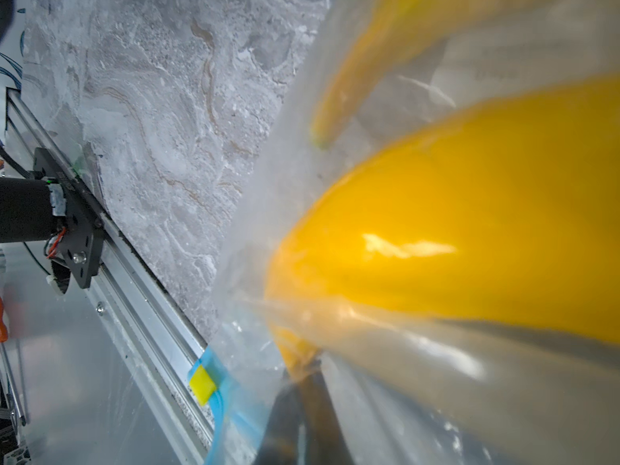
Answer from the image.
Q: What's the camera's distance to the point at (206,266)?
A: 0.179 m
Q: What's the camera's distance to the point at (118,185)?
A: 0.241 m
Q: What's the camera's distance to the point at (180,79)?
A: 0.183 m
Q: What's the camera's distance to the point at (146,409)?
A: 0.226 m
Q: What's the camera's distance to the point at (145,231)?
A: 0.220 m
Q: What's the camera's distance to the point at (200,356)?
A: 0.184 m
